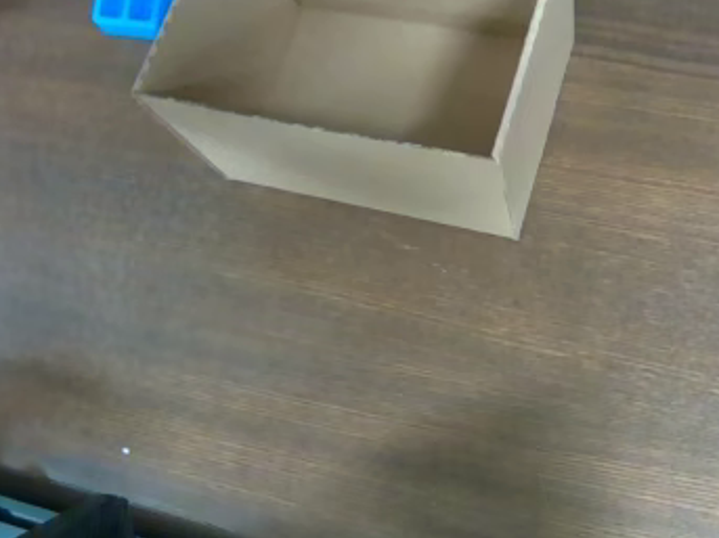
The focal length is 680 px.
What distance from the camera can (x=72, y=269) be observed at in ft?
1.546

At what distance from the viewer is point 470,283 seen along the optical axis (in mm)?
385

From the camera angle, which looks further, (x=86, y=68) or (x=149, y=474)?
(x=86, y=68)

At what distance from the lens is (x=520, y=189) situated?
35.6 cm

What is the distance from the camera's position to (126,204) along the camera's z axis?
473 millimetres

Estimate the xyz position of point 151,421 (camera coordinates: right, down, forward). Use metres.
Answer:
(-0.120, 0.090, 0.422)

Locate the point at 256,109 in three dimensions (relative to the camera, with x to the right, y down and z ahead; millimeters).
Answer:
(-64, -103, 459)

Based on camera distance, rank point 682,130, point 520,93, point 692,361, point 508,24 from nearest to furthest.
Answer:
1. point 520,93
2. point 692,361
3. point 682,130
4. point 508,24

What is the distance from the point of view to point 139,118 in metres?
0.491

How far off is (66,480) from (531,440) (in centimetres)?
27.5

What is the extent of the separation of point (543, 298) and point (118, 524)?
1.000ft

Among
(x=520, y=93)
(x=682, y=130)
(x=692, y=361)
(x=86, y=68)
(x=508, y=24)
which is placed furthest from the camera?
(x=86, y=68)

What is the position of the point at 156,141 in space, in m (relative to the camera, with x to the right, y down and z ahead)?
(-0.133, -0.085, 0.481)

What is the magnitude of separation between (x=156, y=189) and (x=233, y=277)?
87 millimetres

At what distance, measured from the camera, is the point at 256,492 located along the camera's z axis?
389 mm

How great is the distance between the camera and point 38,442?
441 millimetres

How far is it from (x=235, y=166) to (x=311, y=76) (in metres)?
0.085

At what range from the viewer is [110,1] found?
0.505 meters

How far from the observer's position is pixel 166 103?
35.6 centimetres

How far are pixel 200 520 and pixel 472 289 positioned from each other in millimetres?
200

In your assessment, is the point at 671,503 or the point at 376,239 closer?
the point at 671,503

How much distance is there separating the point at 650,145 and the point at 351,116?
0.611 ft

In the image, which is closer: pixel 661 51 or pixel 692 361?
pixel 692 361
